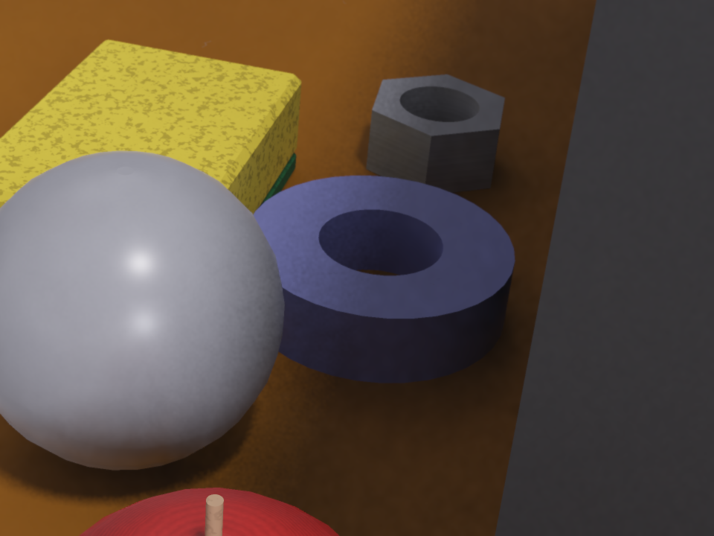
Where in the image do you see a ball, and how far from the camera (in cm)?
(132,310), 25.6 cm

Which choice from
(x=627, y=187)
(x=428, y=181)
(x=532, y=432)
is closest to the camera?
(x=627, y=187)

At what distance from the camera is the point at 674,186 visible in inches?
5.98

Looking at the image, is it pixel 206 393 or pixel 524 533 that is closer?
pixel 524 533

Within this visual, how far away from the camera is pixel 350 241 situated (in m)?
0.365

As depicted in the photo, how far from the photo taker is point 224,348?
0.872 ft

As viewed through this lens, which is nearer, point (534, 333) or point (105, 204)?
point (534, 333)

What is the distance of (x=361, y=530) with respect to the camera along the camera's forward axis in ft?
0.940

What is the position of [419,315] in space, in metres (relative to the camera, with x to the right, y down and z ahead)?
(0.015, 0.011, 0.322)

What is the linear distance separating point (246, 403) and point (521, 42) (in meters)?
0.272

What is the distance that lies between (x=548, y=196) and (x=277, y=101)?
0.090 meters

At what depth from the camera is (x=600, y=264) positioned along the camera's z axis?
0.159 m

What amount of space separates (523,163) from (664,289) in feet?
0.905

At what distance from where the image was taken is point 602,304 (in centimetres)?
16.2

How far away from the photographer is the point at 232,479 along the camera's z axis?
296 mm

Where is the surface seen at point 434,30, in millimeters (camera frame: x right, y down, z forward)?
(29, -90, 516)

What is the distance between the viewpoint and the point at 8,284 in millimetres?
261

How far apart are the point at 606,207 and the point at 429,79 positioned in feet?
0.920
